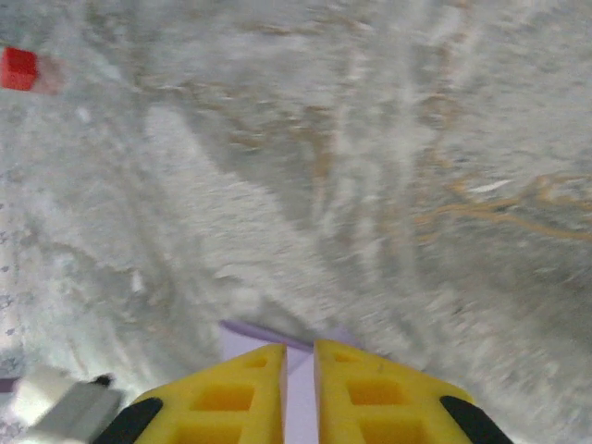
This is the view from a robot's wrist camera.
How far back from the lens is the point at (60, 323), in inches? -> 17.7
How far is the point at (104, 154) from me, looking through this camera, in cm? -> 30.5
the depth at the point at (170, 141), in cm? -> 22.6
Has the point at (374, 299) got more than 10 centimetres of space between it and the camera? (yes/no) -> Yes
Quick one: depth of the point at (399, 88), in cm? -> 11.9
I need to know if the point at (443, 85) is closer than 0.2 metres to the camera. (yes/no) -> Yes
